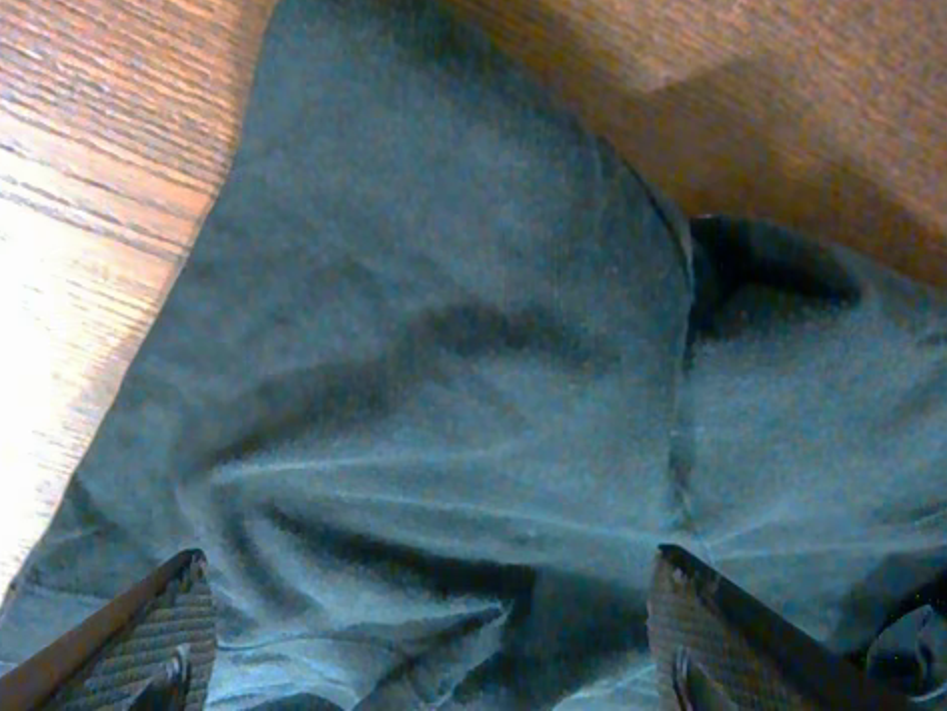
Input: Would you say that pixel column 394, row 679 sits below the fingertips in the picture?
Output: Yes
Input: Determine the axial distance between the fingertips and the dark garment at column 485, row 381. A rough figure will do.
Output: 0.06m
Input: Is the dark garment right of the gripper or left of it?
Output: Right
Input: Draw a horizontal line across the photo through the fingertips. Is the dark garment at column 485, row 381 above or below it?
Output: Above
